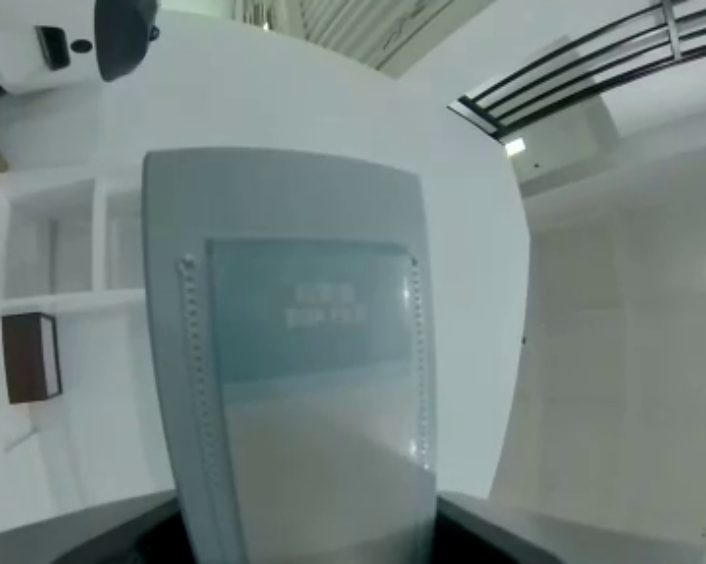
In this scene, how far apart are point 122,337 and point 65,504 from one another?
1.670ft

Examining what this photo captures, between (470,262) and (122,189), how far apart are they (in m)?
1.648

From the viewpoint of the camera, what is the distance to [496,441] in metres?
1.655

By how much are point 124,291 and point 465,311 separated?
1526mm

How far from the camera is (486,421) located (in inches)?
62.77

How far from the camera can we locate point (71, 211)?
57.9 centimetres

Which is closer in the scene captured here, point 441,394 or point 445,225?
point 441,394

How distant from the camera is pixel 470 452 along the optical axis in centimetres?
145.8

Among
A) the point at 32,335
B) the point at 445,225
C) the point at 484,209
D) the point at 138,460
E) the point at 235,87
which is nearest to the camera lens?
the point at 32,335

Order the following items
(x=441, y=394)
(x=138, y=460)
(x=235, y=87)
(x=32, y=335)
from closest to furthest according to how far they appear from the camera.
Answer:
(x=32, y=335), (x=138, y=460), (x=235, y=87), (x=441, y=394)

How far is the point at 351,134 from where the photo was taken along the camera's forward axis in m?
1.353

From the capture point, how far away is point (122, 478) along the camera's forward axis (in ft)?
1.772

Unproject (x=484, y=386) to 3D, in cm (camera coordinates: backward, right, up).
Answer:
(-161.3, 78.2, -57.4)

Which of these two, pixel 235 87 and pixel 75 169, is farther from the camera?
pixel 235 87

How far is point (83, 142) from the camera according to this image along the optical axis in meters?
0.656

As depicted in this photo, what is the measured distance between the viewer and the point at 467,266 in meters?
1.675

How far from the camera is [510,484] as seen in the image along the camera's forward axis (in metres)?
3.084

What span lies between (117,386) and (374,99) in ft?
5.614

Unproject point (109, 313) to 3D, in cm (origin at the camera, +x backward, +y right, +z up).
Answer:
(-63.5, -64.5, -5.6)

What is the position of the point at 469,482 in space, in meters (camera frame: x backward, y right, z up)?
(-1.424, 0.710, -1.106)

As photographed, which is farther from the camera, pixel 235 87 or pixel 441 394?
pixel 441 394

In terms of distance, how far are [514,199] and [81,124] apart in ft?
8.748

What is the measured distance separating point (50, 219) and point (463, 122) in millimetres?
2377
